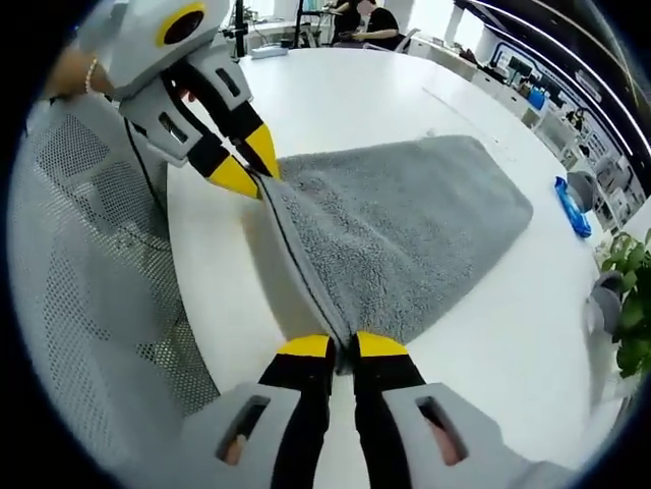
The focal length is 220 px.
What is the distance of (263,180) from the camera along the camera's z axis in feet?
0.489

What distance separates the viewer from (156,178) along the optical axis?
18.8 centimetres

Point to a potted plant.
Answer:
[629,306]

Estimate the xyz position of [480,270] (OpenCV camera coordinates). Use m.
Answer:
(0.130, 0.029, 0.162)

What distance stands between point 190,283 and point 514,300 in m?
0.313

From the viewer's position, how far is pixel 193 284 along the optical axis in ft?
0.469

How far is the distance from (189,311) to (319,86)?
16.32 inches

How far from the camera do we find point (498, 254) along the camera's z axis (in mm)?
176

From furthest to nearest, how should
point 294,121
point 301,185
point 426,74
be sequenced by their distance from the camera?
point 426,74
point 294,121
point 301,185

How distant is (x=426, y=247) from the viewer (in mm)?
157

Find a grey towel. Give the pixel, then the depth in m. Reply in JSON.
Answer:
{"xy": [392, 239], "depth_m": 0.154}

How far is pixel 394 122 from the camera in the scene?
0.291 metres

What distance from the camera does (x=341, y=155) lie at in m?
0.186

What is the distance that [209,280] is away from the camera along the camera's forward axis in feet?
0.482

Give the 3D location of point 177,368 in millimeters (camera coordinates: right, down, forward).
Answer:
(-116, 95, 103)

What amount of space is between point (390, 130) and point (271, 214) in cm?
22.8

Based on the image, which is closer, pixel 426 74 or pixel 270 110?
pixel 270 110

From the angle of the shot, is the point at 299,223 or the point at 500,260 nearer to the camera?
the point at 299,223

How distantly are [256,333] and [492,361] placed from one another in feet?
0.672
